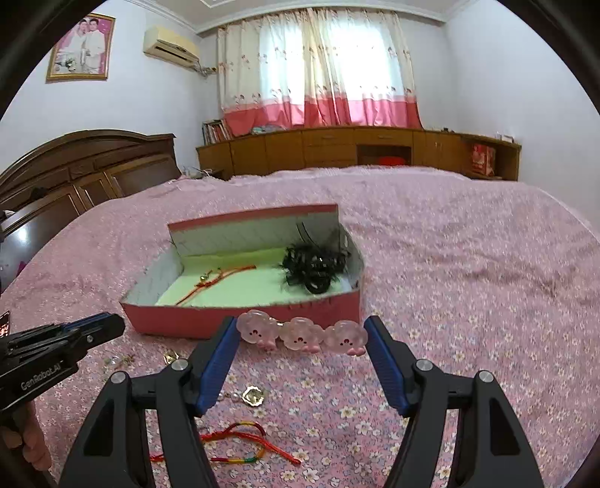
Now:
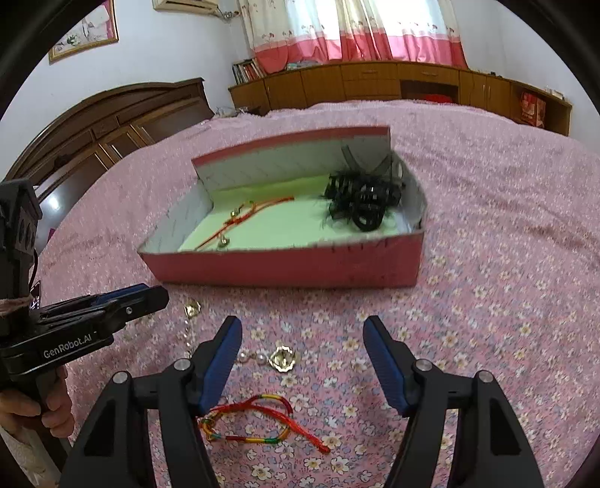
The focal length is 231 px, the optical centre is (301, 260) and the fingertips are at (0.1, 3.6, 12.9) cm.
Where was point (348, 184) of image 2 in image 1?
[301, 255]
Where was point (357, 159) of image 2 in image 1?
[309, 234]
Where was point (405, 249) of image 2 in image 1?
[345, 304]
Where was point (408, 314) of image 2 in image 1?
[353, 356]
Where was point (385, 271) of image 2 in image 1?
[330, 323]
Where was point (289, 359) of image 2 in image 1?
[258, 396]
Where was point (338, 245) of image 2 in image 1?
[292, 303]
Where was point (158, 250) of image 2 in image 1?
[137, 303]
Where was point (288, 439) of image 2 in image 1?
[264, 458]
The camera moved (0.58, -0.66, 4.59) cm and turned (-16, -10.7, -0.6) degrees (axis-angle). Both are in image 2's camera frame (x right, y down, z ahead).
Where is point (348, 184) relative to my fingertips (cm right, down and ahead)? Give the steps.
In image 1: (301, 255)
Lens distortion: small
Without the rotation = (301, 255) rotated by (16, 10.7, 0.6) degrees = (346, 188)
Parallax in y = 188 - 184 = 4 px, too small to triangulate
Depth ≈ 22.2 cm
Right of the camera ≈ 4.8 cm
Down from the camera ≈ -7.7 cm
Offset = (right, down, depth) - fingertips = (4.8, -7.7, 22.2) - (0.1, 3.6, 12.9) = (4.7, -11.3, 9.3) cm
If I closed now, would that point be between the fingertips? no
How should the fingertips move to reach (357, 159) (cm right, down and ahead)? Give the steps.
In image 1: (309, 234)
Lens distortion: small
Without the rotation = (309, 234) rotated by (16, 10.7, 0.6) degrees = (356, 163)
Parallax in y = 163 - 159 = 4 px, too small to triangulate
Depth ≈ 24.9 cm
Right of the camera ≈ 6.6 cm
Down from the camera ≈ -12.0 cm
Offset = (right, down, depth) - fingertips = (6.6, -12.0, 24.9) - (0.1, 3.6, 12.9) = (6.5, -15.6, 12.0) cm
If I closed now, would that point be between the fingertips? no
